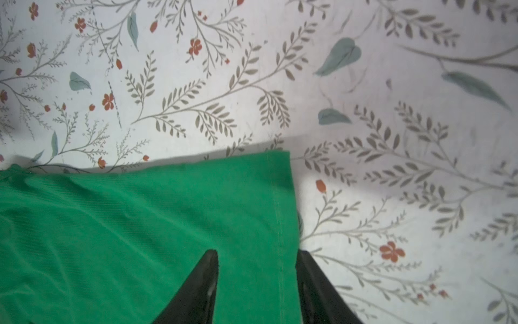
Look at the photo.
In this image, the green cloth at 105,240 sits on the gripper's left.
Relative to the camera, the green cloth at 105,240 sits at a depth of 19.3 centimetres.
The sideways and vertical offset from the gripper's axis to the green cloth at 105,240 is 16.1 centimetres left and 7.3 centimetres down.
